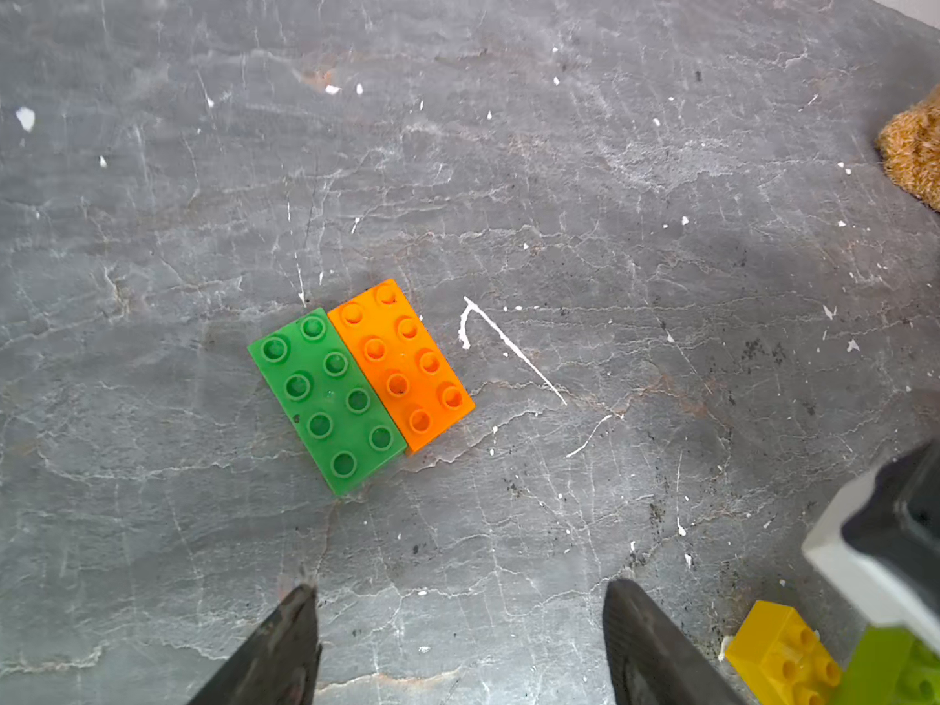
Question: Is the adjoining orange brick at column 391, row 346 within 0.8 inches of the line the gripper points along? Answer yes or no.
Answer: no

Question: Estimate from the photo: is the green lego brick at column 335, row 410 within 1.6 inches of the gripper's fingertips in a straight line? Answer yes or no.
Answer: no

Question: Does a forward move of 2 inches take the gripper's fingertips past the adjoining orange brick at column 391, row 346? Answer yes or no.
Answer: no

